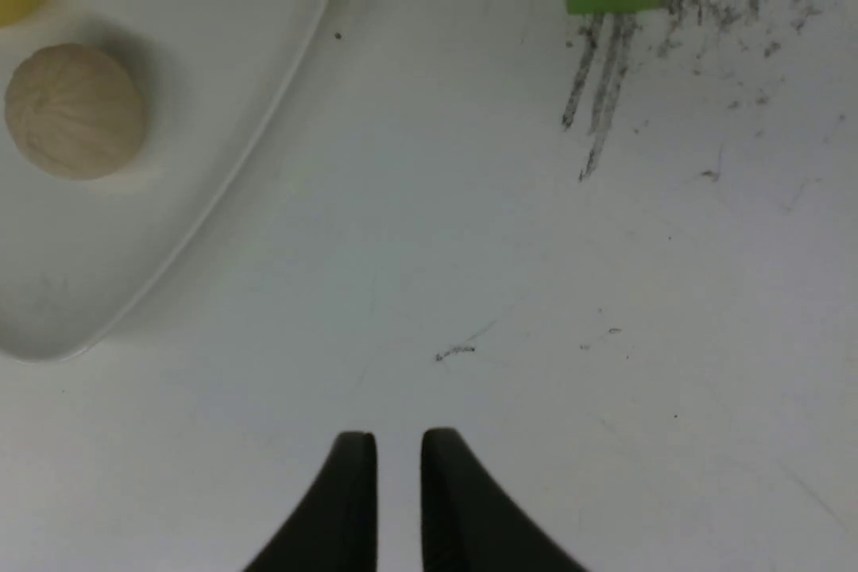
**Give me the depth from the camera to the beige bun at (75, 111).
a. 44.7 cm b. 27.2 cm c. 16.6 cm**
b

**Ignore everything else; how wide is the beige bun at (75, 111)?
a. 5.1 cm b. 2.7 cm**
a

